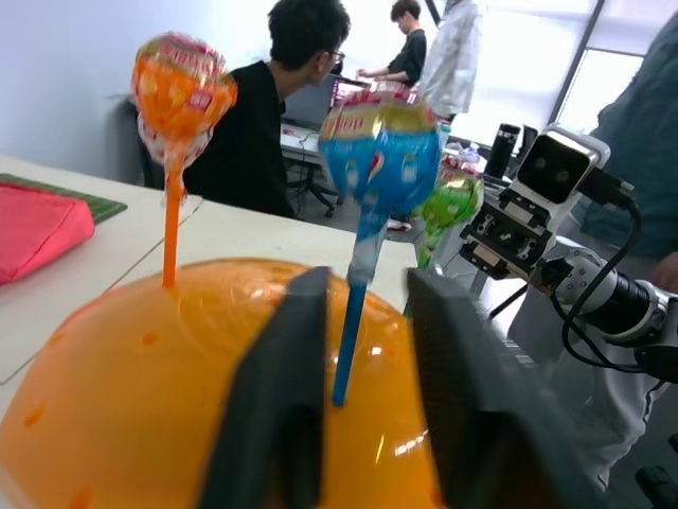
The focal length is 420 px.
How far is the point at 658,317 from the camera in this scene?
1.146 feet

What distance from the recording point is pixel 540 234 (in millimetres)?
328

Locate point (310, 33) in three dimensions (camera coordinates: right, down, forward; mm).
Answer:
(-66, -544, 1016)

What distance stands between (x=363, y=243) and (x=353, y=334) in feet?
0.09

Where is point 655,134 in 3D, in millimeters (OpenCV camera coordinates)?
(679, -262, 884)

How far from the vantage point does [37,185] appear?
67.7 cm

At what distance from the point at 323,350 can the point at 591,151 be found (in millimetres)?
296

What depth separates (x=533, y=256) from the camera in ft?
1.10

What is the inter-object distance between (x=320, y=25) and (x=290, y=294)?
109.2cm

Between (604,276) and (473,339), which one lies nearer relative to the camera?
(473,339)

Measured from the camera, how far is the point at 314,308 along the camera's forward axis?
7.8 centimetres

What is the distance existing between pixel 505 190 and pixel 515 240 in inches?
1.61

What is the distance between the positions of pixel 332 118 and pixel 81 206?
1.867ft

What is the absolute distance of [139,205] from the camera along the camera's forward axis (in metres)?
0.69

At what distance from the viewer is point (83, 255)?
0.52 m

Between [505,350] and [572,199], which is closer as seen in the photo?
[505,350]

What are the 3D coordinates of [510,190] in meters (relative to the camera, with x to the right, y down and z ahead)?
(0.136, -0.052, 0.330)

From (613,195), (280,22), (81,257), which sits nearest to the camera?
(613,195)

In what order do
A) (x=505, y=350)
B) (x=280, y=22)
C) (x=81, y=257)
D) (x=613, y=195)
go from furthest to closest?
(x=280, y=22) → (x=81, y=257) → (x=613, y=195) → (x=505, y=350)

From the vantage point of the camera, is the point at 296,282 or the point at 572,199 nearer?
the point at 296,282

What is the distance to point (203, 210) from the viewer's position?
0.73 metres

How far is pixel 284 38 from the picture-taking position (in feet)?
3.38

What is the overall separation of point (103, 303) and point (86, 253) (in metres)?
0.43
